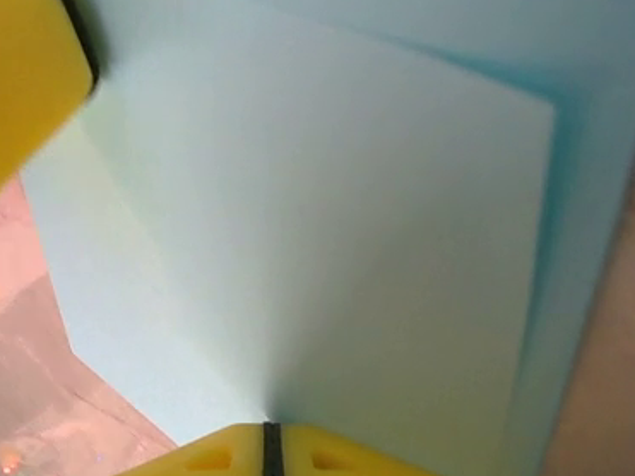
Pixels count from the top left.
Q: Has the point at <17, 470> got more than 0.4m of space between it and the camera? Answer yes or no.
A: no
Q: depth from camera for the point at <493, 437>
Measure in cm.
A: 6.7cm
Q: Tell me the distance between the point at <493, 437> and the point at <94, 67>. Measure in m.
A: 0.062m
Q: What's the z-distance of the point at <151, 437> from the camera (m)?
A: 0.136m
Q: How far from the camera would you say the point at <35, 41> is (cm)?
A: 7.1cm
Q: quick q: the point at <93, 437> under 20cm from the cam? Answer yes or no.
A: yes
